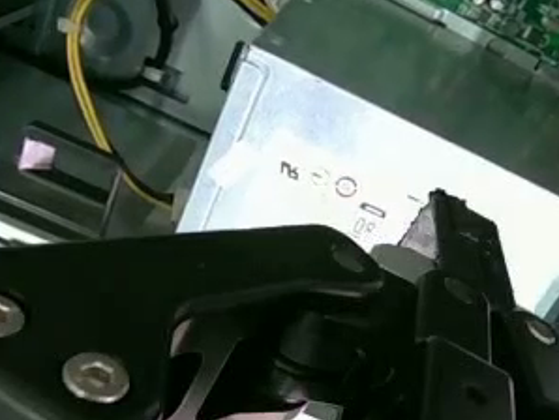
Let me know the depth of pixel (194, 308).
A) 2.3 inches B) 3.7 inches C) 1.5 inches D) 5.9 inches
B)
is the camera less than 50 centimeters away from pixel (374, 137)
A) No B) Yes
B)
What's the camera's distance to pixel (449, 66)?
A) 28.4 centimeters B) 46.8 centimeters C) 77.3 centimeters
A)
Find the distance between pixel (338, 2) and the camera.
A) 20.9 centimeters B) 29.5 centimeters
B)
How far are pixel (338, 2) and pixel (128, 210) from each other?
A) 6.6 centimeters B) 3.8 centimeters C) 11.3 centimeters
C)
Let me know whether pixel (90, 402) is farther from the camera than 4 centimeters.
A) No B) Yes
B)
